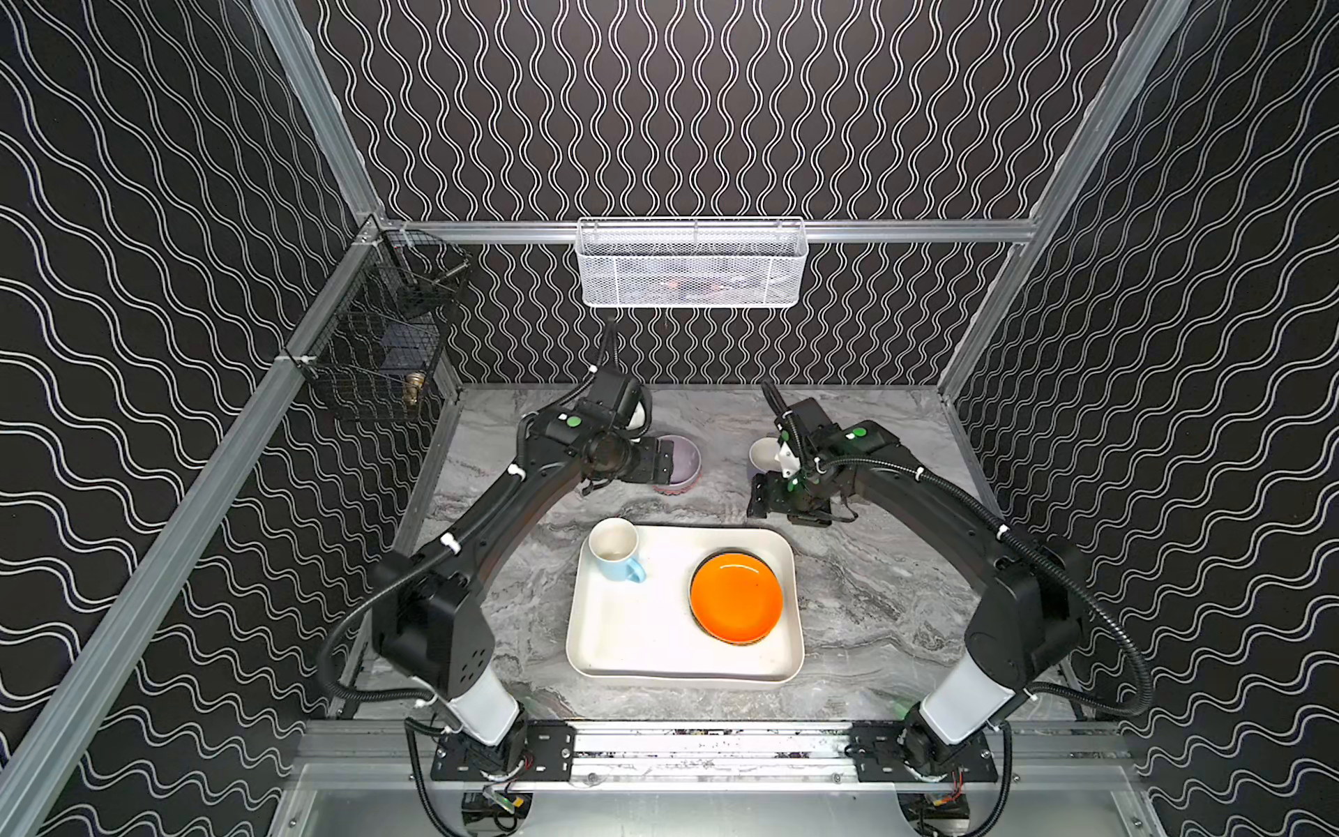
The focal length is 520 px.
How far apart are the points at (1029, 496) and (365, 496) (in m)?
1.218
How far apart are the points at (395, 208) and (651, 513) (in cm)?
72.3
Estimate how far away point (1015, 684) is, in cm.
47.5
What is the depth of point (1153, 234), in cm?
72.4
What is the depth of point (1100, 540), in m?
0.806
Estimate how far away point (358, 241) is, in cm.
90.8
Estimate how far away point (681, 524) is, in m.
1.001
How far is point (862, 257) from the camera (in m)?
1.017
